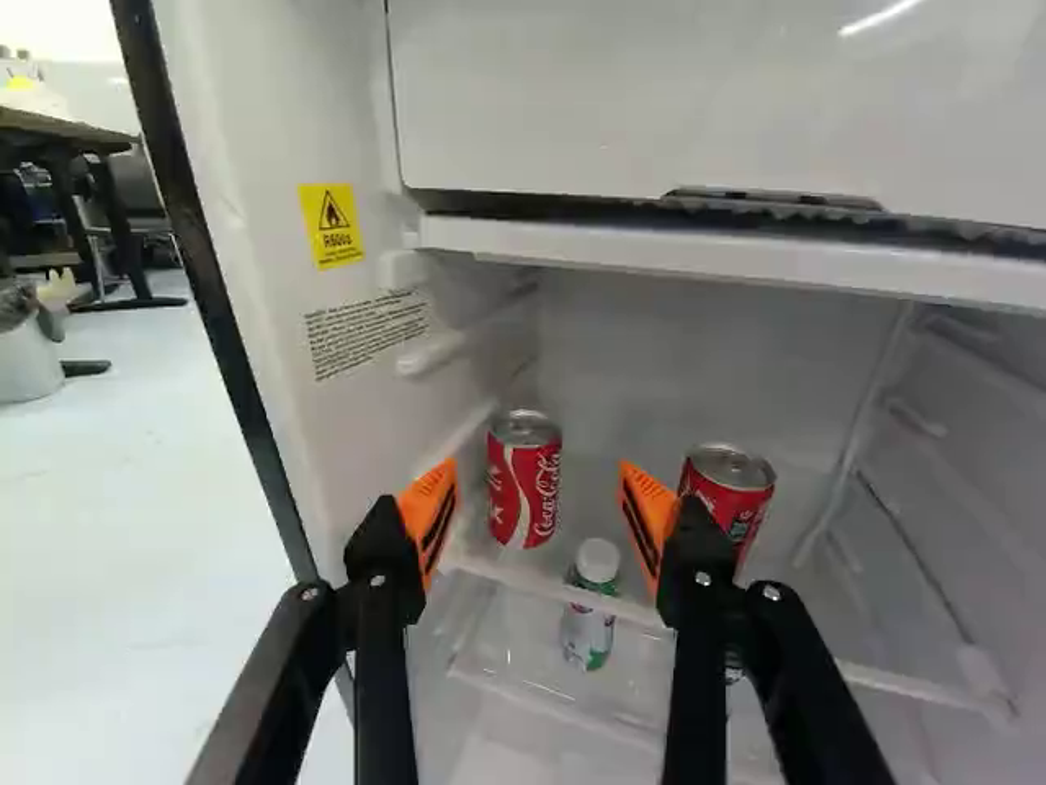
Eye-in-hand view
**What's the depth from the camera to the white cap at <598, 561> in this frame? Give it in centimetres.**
35.5cm

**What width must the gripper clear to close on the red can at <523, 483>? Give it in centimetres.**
5.6cm

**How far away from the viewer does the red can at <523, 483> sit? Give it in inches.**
11.4in

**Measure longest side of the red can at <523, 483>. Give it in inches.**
4.4in

